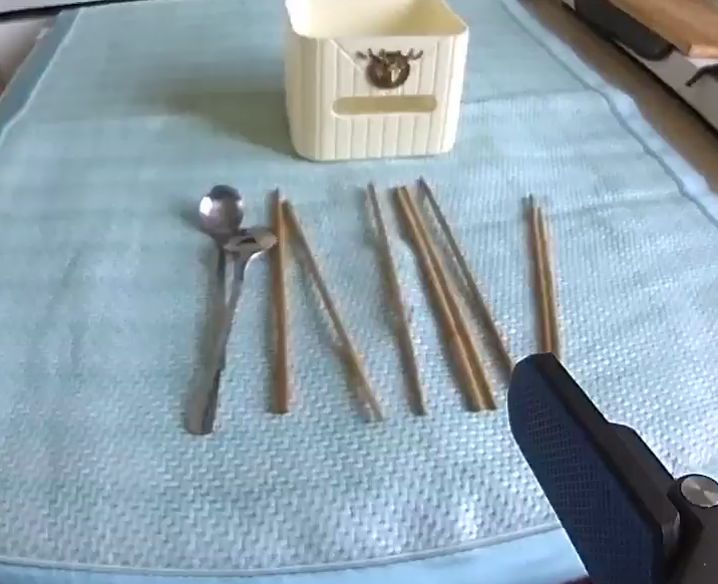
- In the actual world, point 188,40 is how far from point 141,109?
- approximately 21 centimetres
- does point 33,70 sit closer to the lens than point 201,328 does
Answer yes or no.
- no
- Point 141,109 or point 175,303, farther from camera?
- point 141,109
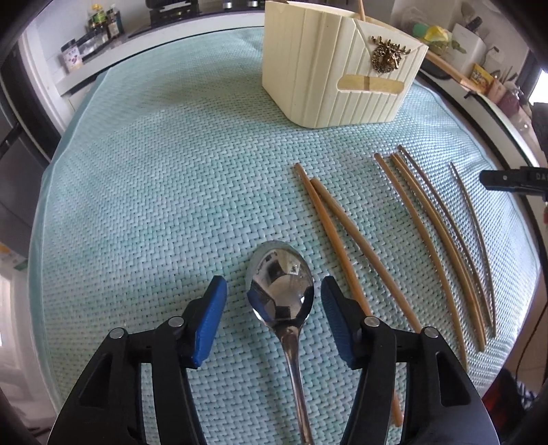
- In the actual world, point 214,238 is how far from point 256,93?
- approximately 20 centimetres
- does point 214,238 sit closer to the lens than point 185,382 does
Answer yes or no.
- no
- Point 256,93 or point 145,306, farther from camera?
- point 256,93
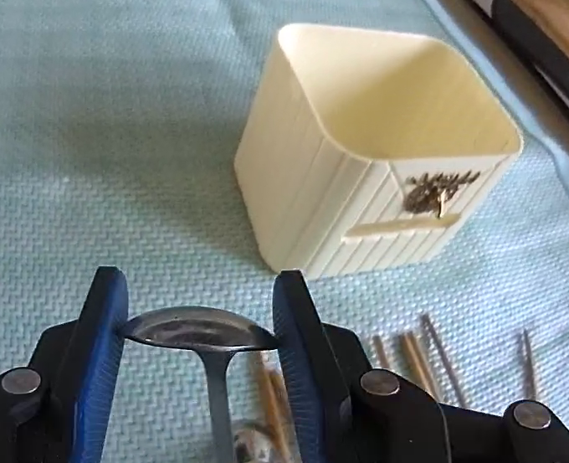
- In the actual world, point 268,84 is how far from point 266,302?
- approximately 14 centimetres
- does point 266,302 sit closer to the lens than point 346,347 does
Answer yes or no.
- no
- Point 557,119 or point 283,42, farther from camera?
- point 557,119
